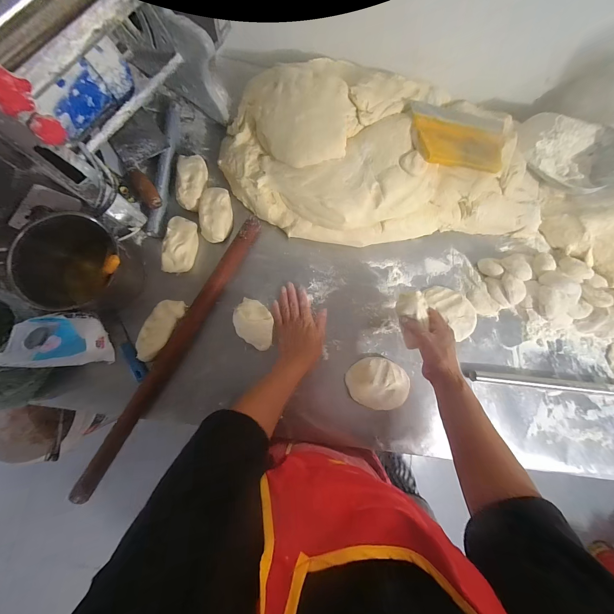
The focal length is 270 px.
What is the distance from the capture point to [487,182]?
51.1cm

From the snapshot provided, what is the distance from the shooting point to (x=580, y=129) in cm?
50.2

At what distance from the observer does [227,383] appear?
500 mm

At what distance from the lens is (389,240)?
1.820 ft

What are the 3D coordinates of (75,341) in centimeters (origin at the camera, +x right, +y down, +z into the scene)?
(-35.4, 5.3, 40.8)

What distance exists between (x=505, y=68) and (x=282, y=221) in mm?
596

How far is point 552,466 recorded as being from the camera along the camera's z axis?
528 mm

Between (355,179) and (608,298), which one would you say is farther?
(608,298)

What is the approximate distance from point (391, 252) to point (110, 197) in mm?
526

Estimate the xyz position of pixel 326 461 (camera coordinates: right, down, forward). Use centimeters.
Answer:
(2.4, 18.6, 32.2)

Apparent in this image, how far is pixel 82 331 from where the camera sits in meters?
0.430

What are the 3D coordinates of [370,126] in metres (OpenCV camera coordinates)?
(0.116, -0.328, 0.486)

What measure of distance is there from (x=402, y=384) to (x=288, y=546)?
0.371 metres

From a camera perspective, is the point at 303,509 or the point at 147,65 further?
the point at 147,65

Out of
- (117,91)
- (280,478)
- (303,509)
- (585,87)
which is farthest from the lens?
(585,87)

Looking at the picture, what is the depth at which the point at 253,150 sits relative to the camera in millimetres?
514

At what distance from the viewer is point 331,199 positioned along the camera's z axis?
48.5 cm

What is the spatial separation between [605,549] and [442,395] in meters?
1.487

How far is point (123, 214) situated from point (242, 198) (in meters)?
0.211

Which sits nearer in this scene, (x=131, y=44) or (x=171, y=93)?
(x=131, y=44)

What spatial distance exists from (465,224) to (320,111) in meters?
0.363

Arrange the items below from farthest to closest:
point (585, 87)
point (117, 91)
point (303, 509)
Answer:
point (585, 87), point (117, 91), point (303, 509)

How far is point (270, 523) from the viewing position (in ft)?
0.708
